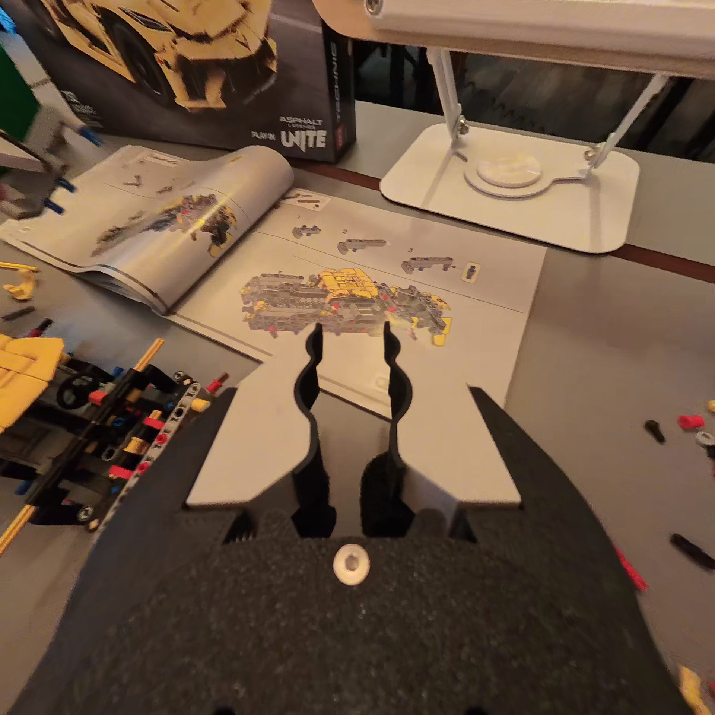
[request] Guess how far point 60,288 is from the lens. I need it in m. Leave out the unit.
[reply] 0.272
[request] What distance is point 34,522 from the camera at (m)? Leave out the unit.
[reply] 0.143
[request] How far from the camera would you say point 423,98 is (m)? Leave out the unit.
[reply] 1.634
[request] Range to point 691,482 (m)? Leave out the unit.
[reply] 0.161
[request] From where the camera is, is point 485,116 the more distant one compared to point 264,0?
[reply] Yes.
